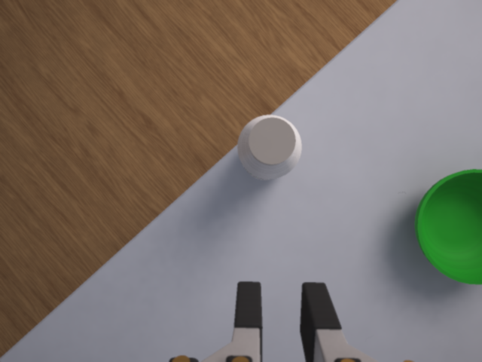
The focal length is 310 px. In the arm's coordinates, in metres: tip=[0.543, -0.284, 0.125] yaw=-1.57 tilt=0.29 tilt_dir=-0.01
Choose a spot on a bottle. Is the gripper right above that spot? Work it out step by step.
Bottle: pixel (269, 147)
Where the gripper would land: (263, 230)
Gap right in the picture ≈ -0.001 m
Gap up in the picture ≈ 0.069 m
Picture right, in the arm's axes = (cos(yaw), sin(yaw)) = (cos(-1.57), sin(-1.57)) = (0.001, -1.000)
Picture up, in the arm's axes = (-sin(yaw), cos(yaw)) = (1.000, 0.001)
Move = gap right × picture right + gap up × picture up = -0.001 × (0.001, -1.000) + 0.069 × (1.000, 0.001) = (0.069, 0.001) m
Goal = tip + move = (0.543, -0.284) + (0.069, 0.001) = (0.612, -0.283) m
Distance to move = √(0.069² + 0.001²) = 0.069 m
Lined up (within 0.02 m)? 0.069 ≥ 0.02, so no
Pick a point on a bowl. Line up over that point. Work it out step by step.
Bowl: pixel (453, 225)
Where the gripper would land: (263, 230)
Gap right in the picture ≈ 0.181 m
Gap up in the picture ≈ 0.007 m
Picture right, in the arm's axes = (cos(yaw), sin(yaw)) = (cos(-1.57), sin(-1.57)) = (0.001, -1.000)
Picture up, in the arm's axes = (-sin(yaw), cos(yaw)) = (1.000, 0.001)
Move = gap right × picture right + gap up × picture up = 0.181 × (0.001, -1.000) + 0.007 × (1.000, 0.001) = (0.007, -0.181) m
Goal = tip + move = (0.543, -0.284) + (0.007, -0.181) = (0.550, -0.465) m
Distance to move = √(0.007² + (-0.181)²) = 0.181 m
Lined up to begin with (within 0.02 m)? 0.181 ≥ 0.02, so no
